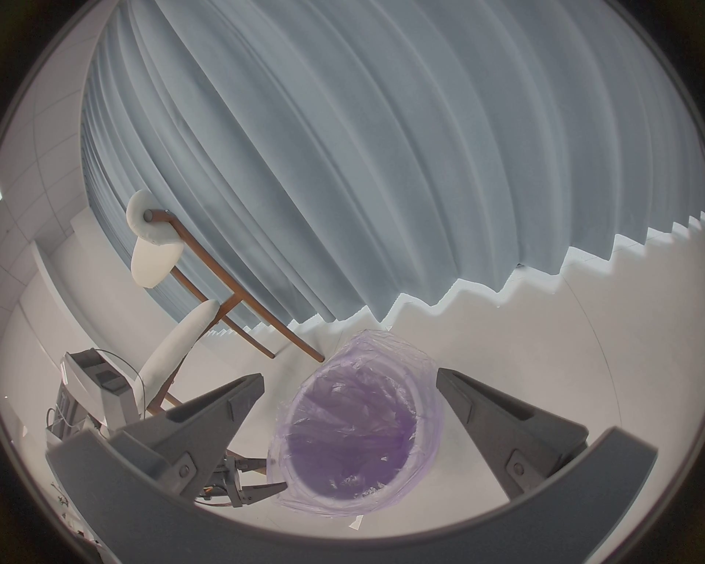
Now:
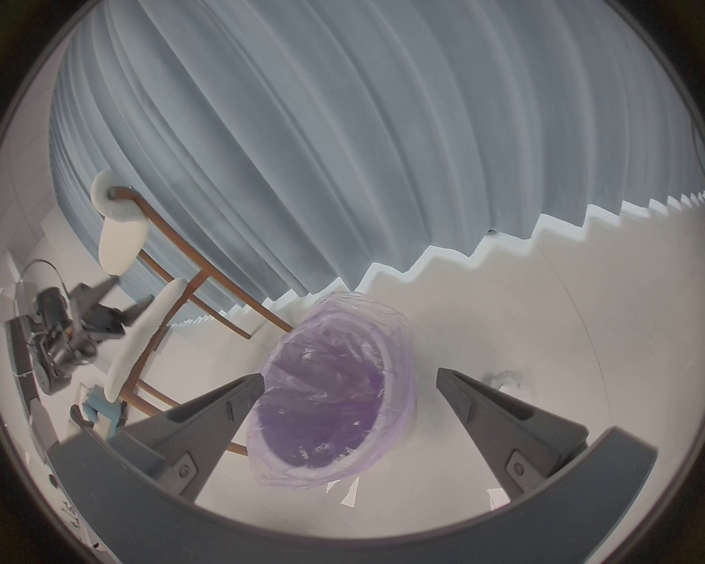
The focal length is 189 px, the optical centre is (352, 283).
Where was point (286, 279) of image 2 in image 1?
[314, 305]
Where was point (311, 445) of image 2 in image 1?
[340, 476]
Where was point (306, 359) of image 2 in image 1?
[335, 392]
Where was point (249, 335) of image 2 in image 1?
[273, 354]
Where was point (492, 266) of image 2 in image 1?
[520, 301]
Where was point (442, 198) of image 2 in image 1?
[472, 235]
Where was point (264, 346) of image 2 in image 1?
[289, 368]
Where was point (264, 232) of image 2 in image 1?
[297, 260]
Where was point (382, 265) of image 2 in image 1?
[410, 296]
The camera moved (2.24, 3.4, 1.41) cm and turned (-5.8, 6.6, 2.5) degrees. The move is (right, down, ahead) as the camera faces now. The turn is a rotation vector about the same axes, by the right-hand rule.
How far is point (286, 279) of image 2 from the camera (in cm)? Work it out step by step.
Match in image 1: (314, 305)
Lens distortion: small
Without the rotation = (314, 305) rotated by (5.8, -6.6, -2.5) degrees = (292, 288)
Disparity in y = 288 - 279 = 9 px, too small to triangulate
Estimated depth ≈ 69.1 cm
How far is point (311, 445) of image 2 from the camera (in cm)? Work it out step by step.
Match in image 1: (340, 476)
Lens distortion: too large to triangulate
Estimated depth ≈ 17.9 cm
